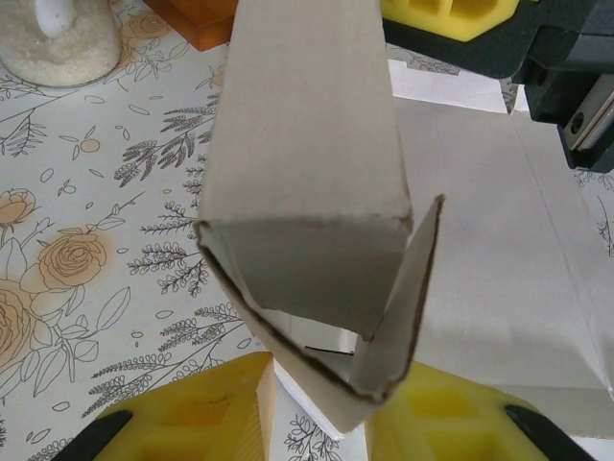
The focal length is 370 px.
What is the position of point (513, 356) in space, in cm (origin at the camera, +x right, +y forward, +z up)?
(10.1, 18.3, -6.2)

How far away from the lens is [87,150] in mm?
193

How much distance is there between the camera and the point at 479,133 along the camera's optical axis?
0.256 meters

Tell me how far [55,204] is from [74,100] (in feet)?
0.225

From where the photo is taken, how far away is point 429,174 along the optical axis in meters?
0.229

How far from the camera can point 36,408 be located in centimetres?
13.6

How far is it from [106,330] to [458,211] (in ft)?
0.630

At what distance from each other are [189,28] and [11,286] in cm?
18.3

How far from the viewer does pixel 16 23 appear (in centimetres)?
19.6

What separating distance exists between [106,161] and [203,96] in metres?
0.071

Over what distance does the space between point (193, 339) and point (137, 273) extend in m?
0.040

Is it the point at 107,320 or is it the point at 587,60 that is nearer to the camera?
the point at 587,60

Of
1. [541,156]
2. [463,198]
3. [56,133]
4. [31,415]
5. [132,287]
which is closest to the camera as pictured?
[31,415]

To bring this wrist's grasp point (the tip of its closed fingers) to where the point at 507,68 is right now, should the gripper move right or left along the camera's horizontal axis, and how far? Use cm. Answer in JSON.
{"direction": "right", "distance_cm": 4.6}

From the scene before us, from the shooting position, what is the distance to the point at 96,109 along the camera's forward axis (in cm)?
20.7

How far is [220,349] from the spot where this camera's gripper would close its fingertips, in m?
0.079

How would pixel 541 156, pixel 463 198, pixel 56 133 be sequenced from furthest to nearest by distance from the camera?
1. pixel 541 156
2. pixel 463 198
3. pixel 56 133

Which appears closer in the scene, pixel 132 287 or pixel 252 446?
pixel 252 446

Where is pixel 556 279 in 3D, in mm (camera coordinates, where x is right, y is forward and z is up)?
(139, 209, -28)

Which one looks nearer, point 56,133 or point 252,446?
point 252,446

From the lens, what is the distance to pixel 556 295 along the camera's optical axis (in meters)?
0.204

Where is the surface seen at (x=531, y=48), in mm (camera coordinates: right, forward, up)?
(51, 85, 42)

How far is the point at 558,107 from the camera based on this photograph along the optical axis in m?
0.116

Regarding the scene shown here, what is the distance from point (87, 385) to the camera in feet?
0.469

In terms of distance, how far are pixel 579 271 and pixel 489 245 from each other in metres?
0.056

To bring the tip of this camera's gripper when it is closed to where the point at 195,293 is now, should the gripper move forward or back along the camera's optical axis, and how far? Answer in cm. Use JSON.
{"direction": "forward", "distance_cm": 7.5}

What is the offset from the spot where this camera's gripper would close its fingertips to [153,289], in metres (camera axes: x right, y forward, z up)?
(-0.071, 0.072, 0.008)
